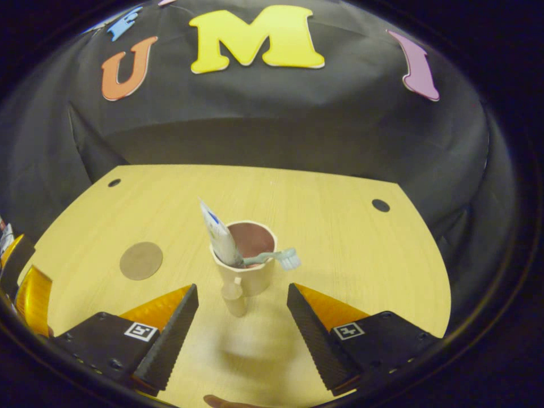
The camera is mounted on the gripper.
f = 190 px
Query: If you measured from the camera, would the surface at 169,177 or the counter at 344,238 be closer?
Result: the counter at 344,238
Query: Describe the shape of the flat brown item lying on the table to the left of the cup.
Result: Round, like a disc
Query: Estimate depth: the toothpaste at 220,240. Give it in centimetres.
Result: around 13.9 cm
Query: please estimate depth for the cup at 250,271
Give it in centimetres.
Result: around 16.6 cm
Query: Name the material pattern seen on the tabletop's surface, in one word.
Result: Woodgrain
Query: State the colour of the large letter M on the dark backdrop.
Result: Bright yellow
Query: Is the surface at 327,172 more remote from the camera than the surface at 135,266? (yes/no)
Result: yes
